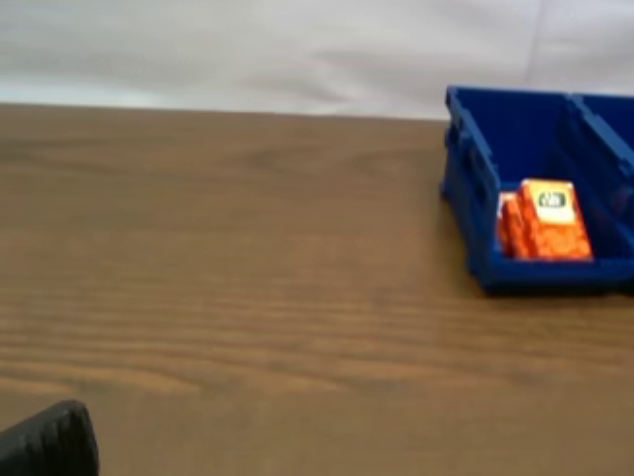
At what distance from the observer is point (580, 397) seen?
32.1 cm

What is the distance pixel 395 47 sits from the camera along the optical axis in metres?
0.568

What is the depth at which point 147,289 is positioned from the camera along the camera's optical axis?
1.279 feet

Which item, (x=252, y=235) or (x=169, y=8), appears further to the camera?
(x=169, y=8)

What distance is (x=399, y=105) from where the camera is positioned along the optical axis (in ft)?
1.968

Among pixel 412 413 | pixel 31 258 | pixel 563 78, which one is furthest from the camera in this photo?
pixel 563 78

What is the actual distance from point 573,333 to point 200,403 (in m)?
0.214

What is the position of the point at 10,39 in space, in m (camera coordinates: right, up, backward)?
(-0.266, 0.174, -0.573)

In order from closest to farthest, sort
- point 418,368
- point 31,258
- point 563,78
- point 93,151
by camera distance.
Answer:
point 418,368 < point 31,258 < point 93,151 < point 563,78

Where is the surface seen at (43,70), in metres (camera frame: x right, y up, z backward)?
(-0.244, 0.152, -0.588)

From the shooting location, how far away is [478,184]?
0.384 meters

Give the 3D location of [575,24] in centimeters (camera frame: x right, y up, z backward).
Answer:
(24.0, 19.9, -55.2)

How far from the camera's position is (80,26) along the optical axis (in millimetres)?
564

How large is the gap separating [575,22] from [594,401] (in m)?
0.381

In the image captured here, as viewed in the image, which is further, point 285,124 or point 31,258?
point 285,124

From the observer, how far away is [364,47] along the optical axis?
22.38 inches

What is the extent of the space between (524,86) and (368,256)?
0.931 ft

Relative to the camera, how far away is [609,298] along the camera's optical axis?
0.386 metres

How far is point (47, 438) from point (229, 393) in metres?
0.235

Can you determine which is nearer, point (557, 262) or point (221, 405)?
point (221, 405)

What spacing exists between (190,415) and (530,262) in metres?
0.204

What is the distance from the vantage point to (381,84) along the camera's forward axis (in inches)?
23.13

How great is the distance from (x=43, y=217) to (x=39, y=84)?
0.669 ft
